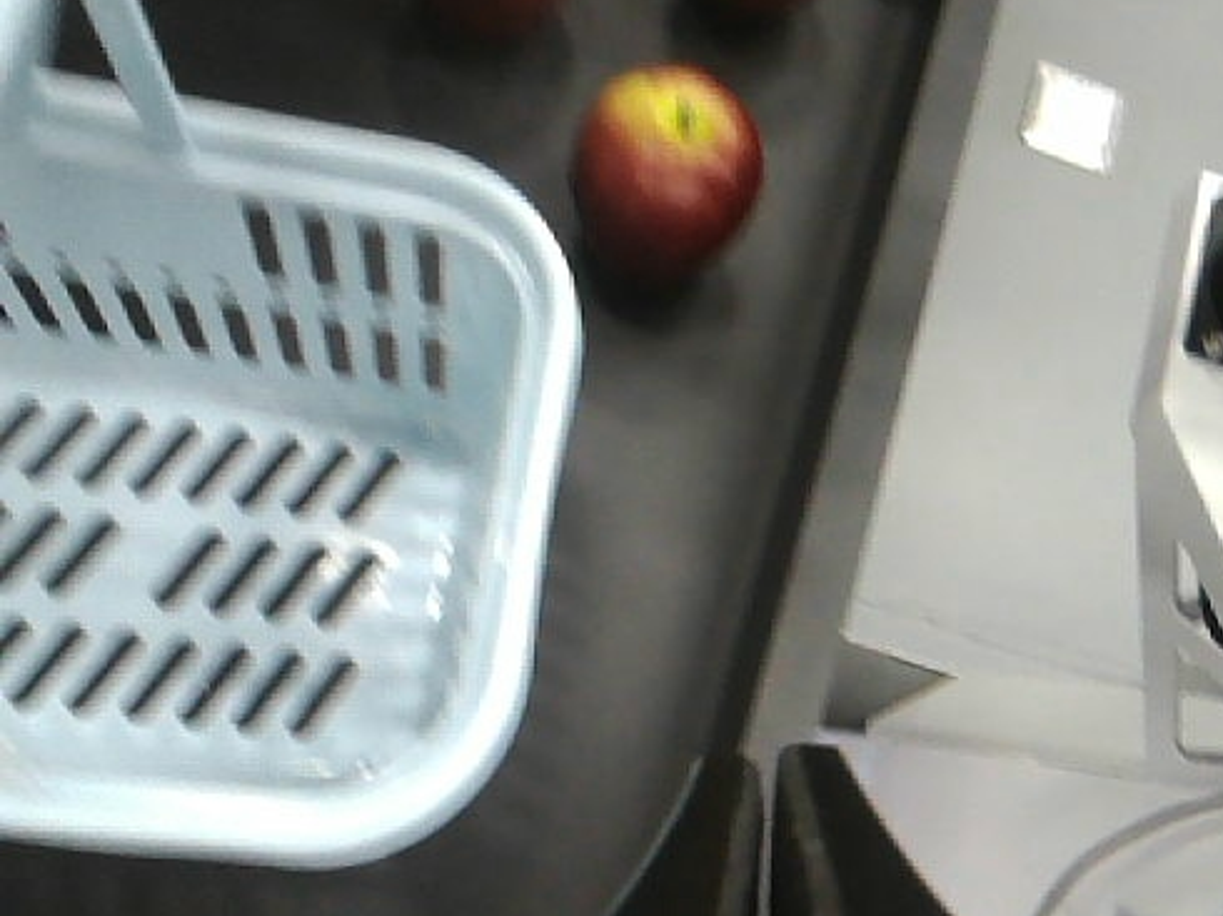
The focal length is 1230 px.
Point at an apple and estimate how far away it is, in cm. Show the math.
Location: (667, 168)
Opposite edges: (643, 67), (693, 274)
Apparent span = sqrt((693 - 643)**2 + (274 - 67)**2) = 213 px
Real span ~ 7.8 cm
Depth = focal length * real span / apparent span = 1230 * 7.8 / 213 = 45.0 cm
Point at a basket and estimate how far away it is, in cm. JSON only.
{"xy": [290, 340], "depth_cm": 44.4}
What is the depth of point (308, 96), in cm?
51.2
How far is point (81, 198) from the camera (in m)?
0.358
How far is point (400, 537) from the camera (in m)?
0.454
